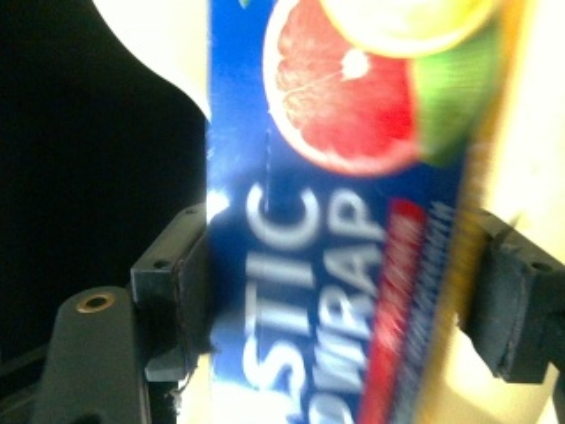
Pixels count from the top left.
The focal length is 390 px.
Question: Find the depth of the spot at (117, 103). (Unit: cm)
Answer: 79.1 cm

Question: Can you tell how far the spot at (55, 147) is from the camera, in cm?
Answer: 76.3 cm

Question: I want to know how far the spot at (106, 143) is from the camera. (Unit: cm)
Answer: 80.4 cm

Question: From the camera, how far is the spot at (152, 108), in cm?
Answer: 81.1 cm

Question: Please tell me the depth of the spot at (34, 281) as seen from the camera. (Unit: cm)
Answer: 79.8 cm

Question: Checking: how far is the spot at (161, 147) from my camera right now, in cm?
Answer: 83.2 cm

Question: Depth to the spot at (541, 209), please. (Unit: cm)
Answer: 19.2 cm

